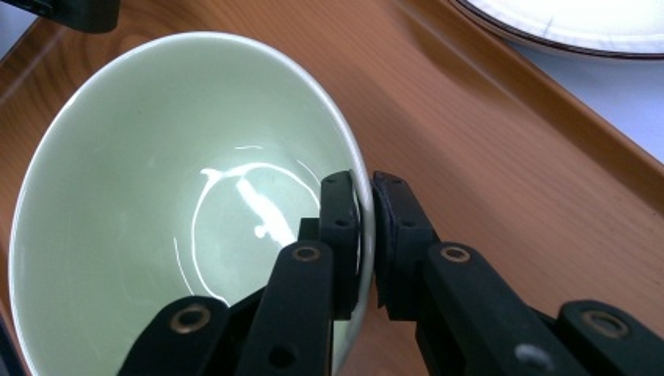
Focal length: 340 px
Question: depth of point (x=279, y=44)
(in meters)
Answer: ~0.171 m

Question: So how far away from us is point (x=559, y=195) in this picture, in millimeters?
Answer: ~128 mm

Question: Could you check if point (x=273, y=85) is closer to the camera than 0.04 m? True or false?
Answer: False

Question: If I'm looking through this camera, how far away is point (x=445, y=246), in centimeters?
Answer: ~7.2 cm

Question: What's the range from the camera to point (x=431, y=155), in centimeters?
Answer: ~14.4 cm

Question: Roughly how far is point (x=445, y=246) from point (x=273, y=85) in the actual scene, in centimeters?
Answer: ~6.4 cm

